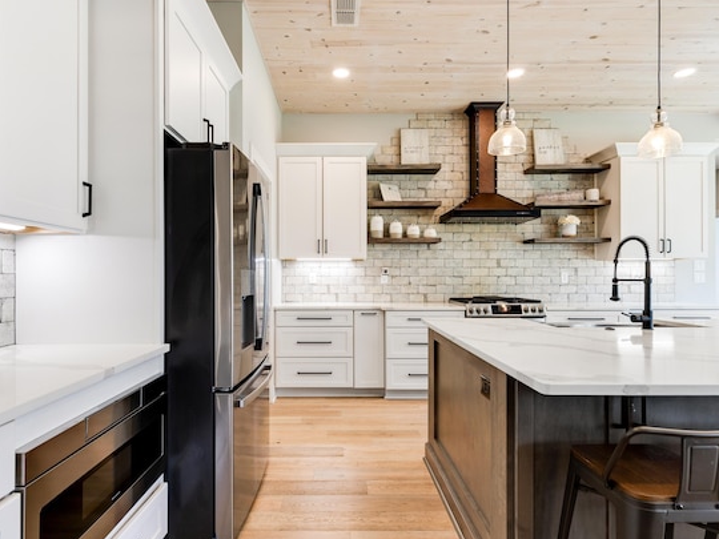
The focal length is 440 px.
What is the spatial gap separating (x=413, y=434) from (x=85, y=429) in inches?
91.7

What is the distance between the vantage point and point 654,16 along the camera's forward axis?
116 inches

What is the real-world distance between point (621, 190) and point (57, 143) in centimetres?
450

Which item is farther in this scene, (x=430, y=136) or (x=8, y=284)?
(x=430, y=136)

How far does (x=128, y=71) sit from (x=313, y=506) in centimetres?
214

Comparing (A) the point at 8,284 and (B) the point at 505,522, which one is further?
(A) the point at 8,284

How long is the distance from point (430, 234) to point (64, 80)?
3.41 meters

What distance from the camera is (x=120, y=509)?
4.73 feet

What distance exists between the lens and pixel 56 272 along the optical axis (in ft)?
5.89

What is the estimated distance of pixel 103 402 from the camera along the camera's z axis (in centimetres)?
137

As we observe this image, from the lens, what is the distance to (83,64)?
174 cm

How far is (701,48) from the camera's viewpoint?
334 cm

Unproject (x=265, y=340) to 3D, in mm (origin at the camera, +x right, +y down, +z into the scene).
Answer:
(-501, 381, 2365)

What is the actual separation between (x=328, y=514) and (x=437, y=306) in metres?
2.28

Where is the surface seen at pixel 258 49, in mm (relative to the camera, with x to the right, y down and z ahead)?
(-776, -1708, 3447)

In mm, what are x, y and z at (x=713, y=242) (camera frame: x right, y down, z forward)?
(3586, -269, 4266)

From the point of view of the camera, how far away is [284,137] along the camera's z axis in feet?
15.5

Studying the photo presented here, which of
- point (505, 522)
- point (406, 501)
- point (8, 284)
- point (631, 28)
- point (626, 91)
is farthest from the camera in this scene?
point (626, 91)

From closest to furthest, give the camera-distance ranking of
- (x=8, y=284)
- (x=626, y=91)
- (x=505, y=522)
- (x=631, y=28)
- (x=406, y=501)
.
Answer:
(x=505, y=522)
(x=8, y=284)
(x=406, y=501)
(x=631, y=28)
(x=626, y=91)

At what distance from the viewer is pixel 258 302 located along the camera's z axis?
2.23m

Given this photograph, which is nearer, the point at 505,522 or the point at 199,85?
the point at 505,522

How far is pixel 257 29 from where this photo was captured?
126 inches

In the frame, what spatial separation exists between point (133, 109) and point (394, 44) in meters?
2.23
